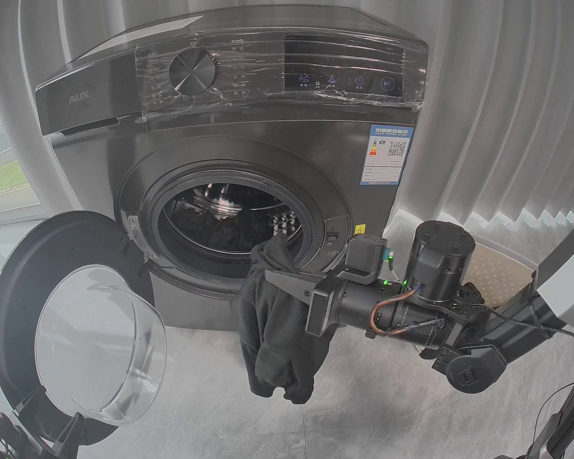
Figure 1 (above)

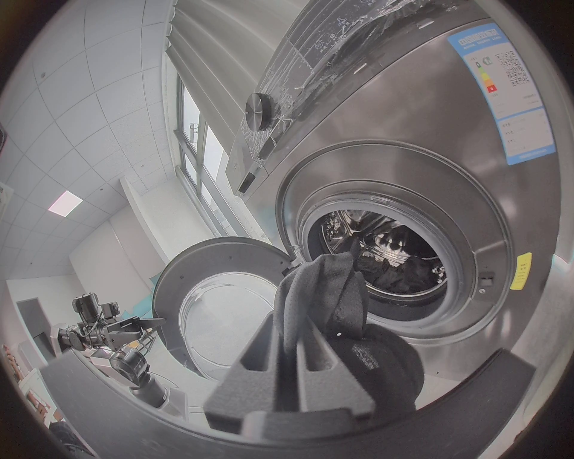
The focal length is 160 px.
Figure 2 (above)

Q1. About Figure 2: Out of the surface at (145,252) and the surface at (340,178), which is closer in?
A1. The surface at (340,178)

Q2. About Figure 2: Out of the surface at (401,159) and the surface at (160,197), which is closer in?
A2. The surface at (401,159)

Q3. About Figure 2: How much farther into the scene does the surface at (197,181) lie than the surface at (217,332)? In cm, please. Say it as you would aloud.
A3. Two hundred sixty-seven centimetres

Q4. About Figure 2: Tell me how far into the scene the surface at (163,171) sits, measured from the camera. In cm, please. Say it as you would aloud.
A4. Two hundred ninety-three centimetres

